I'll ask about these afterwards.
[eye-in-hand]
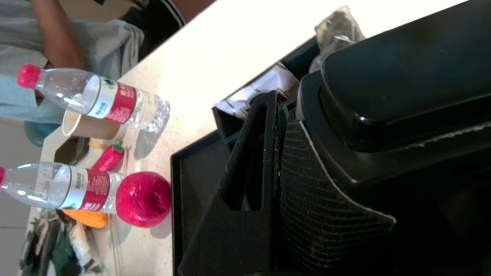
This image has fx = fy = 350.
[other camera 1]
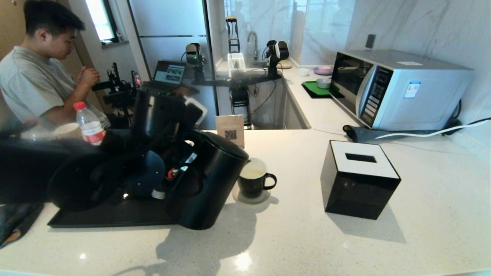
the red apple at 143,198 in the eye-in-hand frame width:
74 mm.
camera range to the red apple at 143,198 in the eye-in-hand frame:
468 mm.
